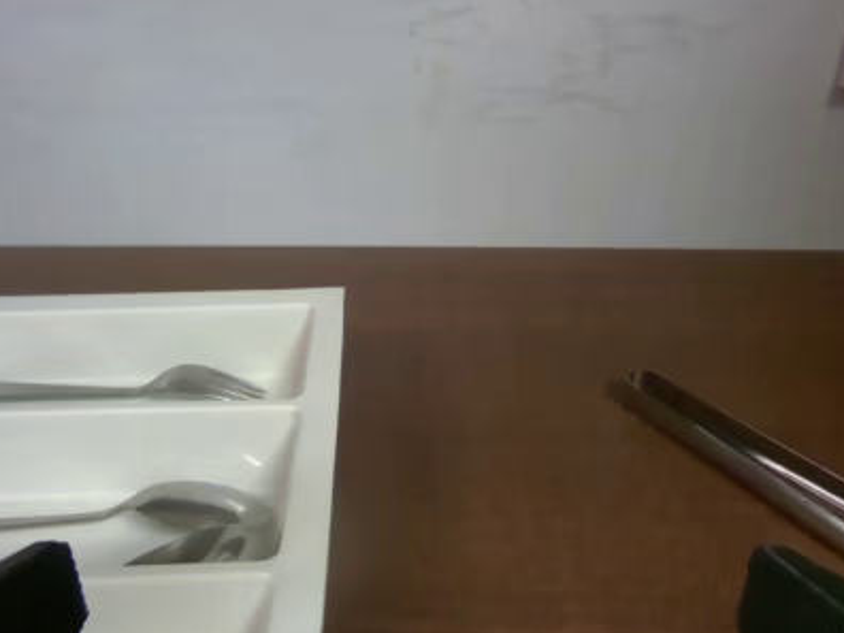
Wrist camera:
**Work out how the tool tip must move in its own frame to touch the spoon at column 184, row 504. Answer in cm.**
left: 10.6 cm, down: 14.5 cm and forward: 19.2 cm

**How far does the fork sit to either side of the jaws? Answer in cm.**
left: 13.3 cm

